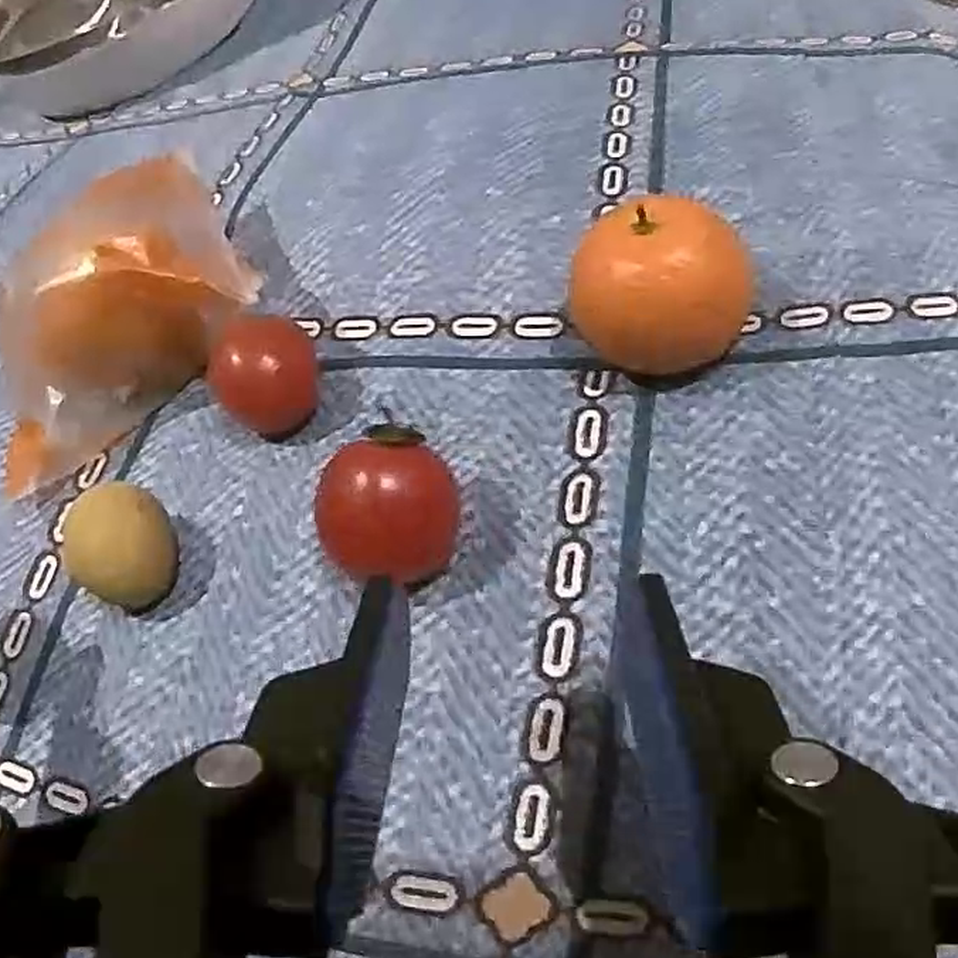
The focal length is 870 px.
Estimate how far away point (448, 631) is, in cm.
16.3
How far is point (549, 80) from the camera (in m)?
0.278
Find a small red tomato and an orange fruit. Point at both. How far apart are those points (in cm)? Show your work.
Small red tomato: pixel (387, 508), depth ≈ 16.1 cm
Orange fruit: pixel (662, 271), depth ≈ 17.5 cm
Gap across the image ≈ 7.1 cm
Depth gap = 17.5 - 16.1 = 1.4 cm
Total distance = √(gap across the image² + depth gap²) = √(7.1² + 1.4²) = 7.2 cm
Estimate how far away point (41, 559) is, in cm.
19.5
